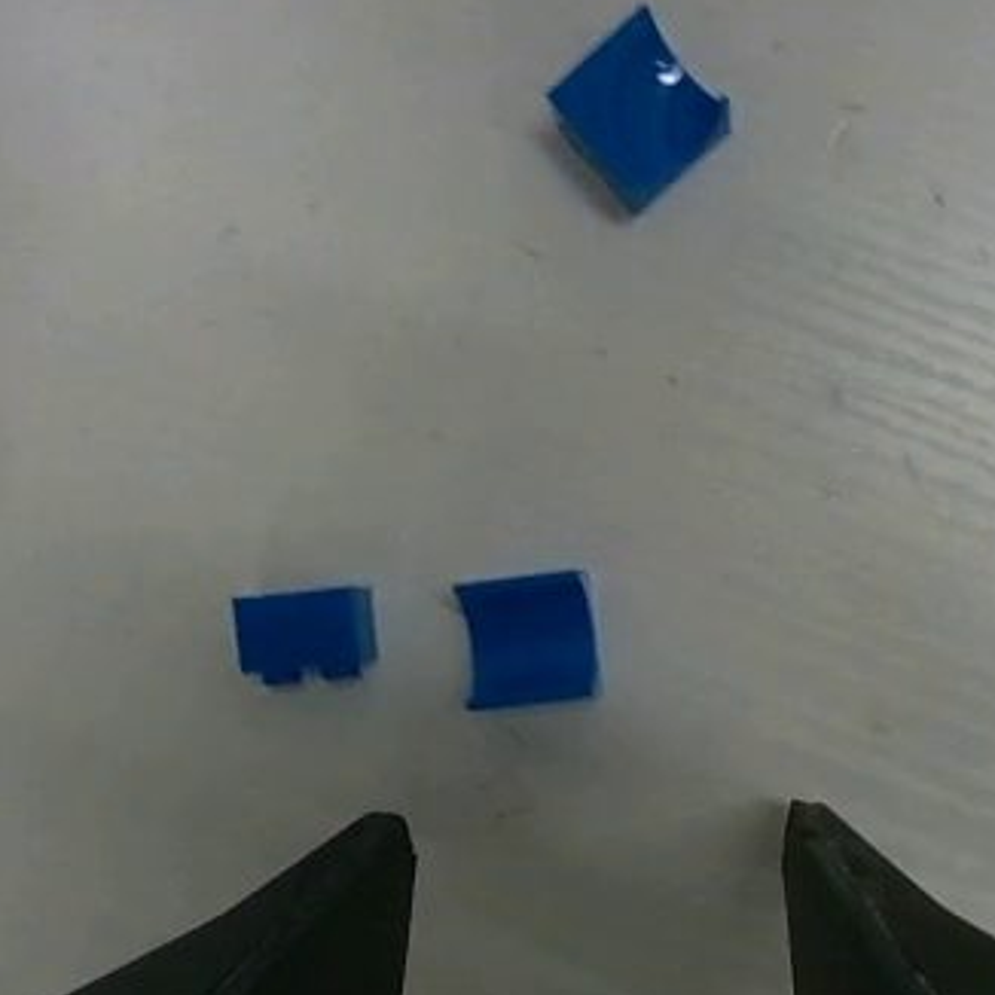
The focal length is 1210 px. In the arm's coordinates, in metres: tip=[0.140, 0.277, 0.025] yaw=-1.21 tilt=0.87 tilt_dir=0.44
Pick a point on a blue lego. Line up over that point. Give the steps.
Blue lego: pixel (636, 114)
Spot straight below the gripper: (602, 829)
Error right in the image ≈ 0.007 m
Error up in the image ≈ 0.087 m
Image right, in the arm's axes = (cos(yaw), sin(yaw)) = (cos(-1.21), sin(-1.21)) = (0.353, -0.936)
Image up, in the arm's axes = (-sin(yaw), cos(yaw)) = (0.936, 0.353)
Move = error right * image right + error up * image up = 0.007 * (0.353, -0.936) + 0.087 * (0.936, 0.353) = (0.084, 0.024) m
New position = tip + move = (0.140, 0.277) + (0.084, 0.024) = (0.224, 0.301) m
Length of the move = sqrt(0.084^2 + 0.024^2) = 0.087 m
Already lined up (within 0.02 m)? 0.087 >= 0.02, so no
